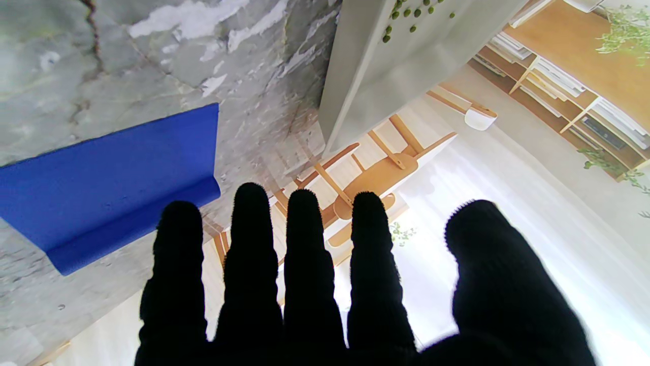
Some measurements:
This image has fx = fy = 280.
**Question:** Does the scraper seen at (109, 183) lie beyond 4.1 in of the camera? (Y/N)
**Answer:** Y

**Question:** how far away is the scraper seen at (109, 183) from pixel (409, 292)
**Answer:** 17.2 in

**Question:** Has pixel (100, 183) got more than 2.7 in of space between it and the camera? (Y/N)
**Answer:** Y

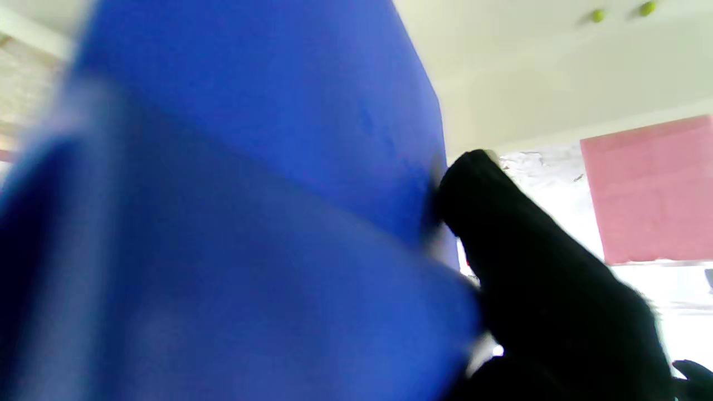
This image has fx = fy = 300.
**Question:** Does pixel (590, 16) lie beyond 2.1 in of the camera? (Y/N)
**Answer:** Y

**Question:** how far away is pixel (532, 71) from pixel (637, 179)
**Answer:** 3.5 in

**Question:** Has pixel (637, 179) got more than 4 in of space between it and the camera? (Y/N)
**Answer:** Y

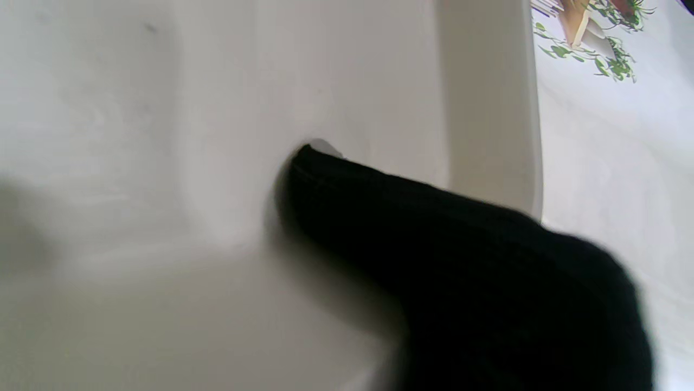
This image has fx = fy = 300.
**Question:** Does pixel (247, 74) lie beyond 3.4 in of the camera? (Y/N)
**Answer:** Y

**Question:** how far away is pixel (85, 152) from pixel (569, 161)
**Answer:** 13.6 in

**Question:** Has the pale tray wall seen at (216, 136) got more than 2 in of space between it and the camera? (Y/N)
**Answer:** Y

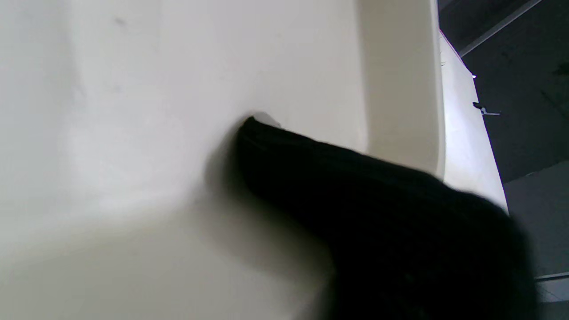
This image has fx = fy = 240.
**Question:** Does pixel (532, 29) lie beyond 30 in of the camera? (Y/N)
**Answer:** Y

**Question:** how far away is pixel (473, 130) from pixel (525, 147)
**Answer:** 69.8 in

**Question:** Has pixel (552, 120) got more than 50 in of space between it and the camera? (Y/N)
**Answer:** Y

